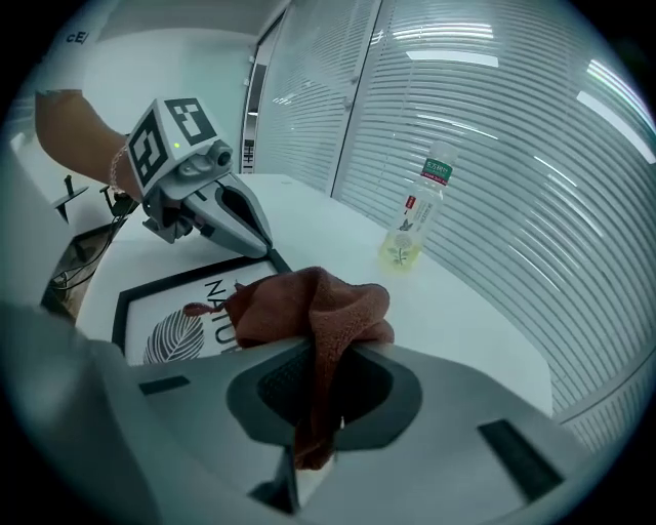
**Distance of the cloth located at (306,303) relative to the surface at (227,310)? Tell me briefly. It may not be in the frame, in which case answer "none".**
Around 8.4 cm, point to point.

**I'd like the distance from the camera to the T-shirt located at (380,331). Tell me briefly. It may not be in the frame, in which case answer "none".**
none

**distance from the surface at (358,132) to the surface at (214,235)? Tell me briefly.**
The distance is about 51.1 cm.

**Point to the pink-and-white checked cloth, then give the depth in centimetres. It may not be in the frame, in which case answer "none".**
none

